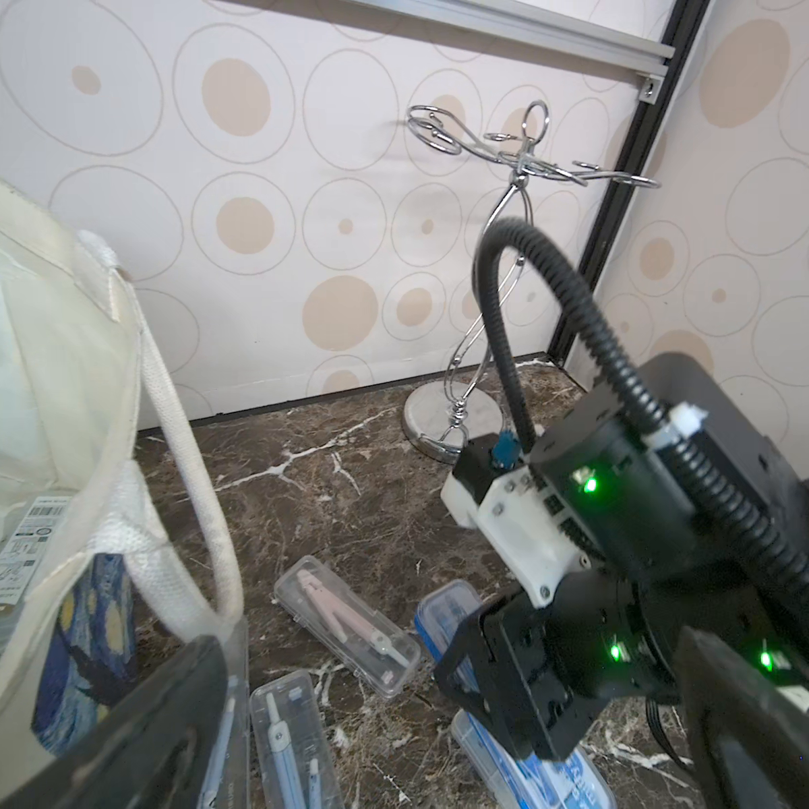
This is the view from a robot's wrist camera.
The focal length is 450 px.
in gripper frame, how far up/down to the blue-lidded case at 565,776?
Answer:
Down 0.201 m.
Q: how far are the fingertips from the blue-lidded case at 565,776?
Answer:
About 0.224 m.
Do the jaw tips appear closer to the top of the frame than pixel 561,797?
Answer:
Yes.
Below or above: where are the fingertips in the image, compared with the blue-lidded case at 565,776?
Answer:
Above.
